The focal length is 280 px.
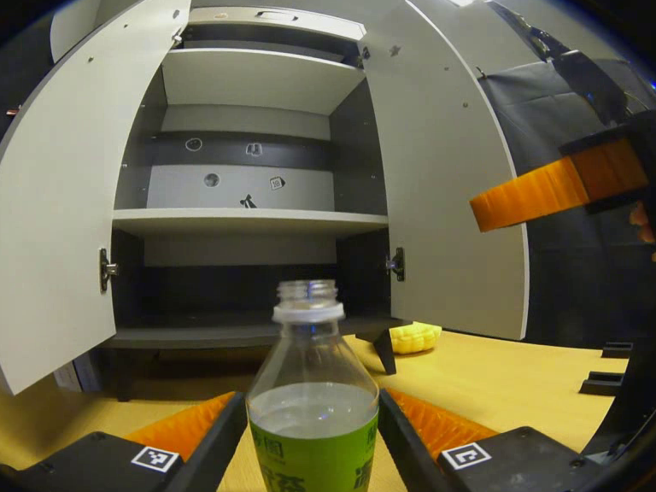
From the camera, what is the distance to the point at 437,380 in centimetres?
42.1

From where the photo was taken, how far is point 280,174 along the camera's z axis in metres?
0.700

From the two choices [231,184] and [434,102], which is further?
[231,184]

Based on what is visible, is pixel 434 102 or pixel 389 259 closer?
pixel 434 102

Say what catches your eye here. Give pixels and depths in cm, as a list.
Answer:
- tabletop [514,382]: 35.9 cm
- cabinet [258,185]: 67.4 cm

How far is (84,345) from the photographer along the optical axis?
0.640 feet

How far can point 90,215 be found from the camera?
238mm

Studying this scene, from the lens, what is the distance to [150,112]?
0.452 metres

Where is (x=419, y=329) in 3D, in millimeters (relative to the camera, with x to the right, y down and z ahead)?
(206, 204, 553)

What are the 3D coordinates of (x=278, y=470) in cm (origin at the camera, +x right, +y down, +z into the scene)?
(-2.1, 12.3, 8.8)

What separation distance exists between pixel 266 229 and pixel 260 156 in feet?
0.997

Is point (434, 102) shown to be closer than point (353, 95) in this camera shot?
Yes

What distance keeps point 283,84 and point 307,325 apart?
0.723 m

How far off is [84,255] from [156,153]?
1.591 feet

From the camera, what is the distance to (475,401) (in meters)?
0.323

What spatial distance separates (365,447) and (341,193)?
0.665m

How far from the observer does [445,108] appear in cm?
33.9

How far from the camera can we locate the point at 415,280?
42.1 cm
